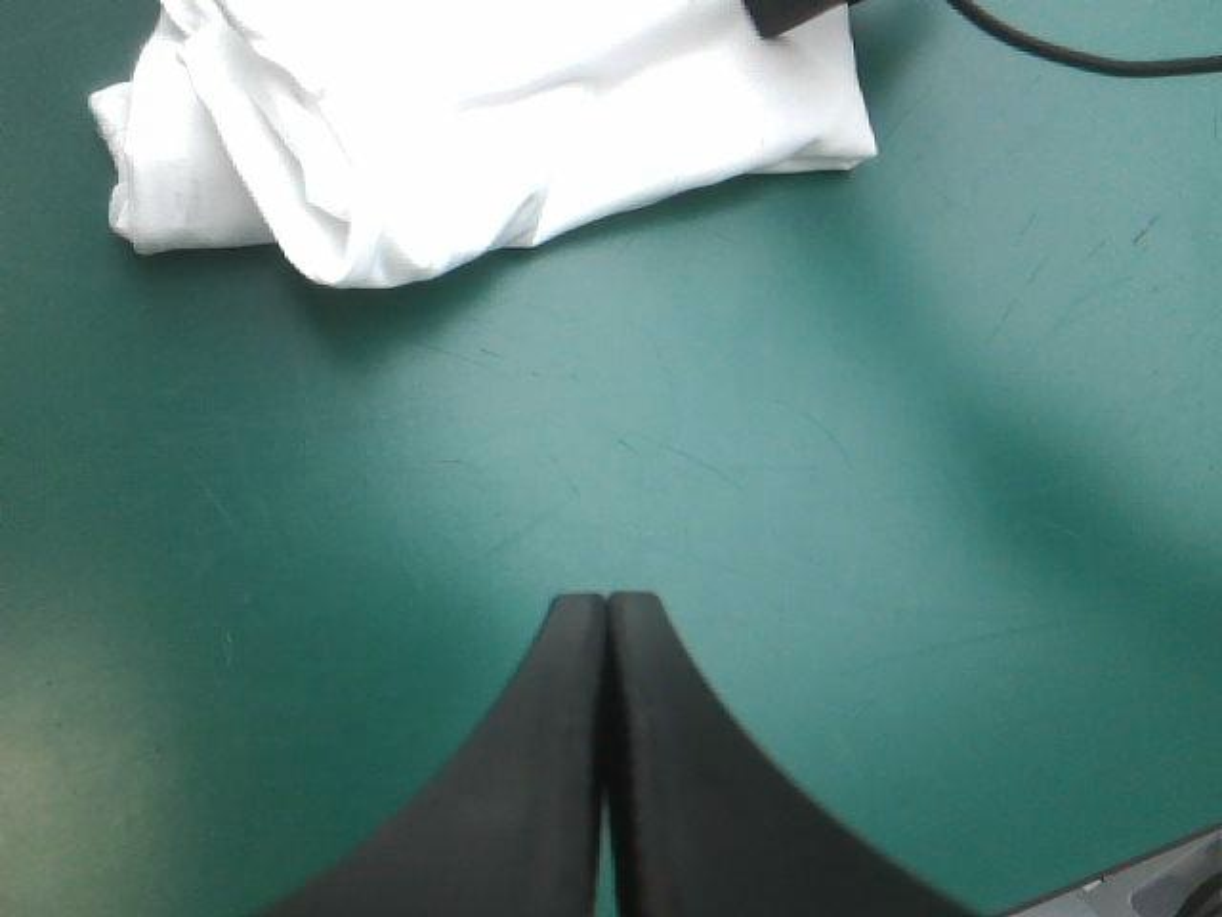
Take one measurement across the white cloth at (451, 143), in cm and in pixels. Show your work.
Real span ~ 28.5 cm
Opposite edges: (107, 143), (873, 143)
Apparent span = 873 - 107 = 766 px
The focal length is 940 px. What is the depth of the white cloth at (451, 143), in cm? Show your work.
Depth = focal length * real span / apparent span = 940 * 28.5 / 766 = 35.0 cm
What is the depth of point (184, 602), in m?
0.319
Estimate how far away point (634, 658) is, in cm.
9.7
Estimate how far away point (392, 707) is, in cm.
32.3
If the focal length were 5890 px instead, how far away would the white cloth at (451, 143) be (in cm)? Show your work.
Depth = focal length * real span / apparent span = 5890 * 28.5 / 766 = 219.1 cm
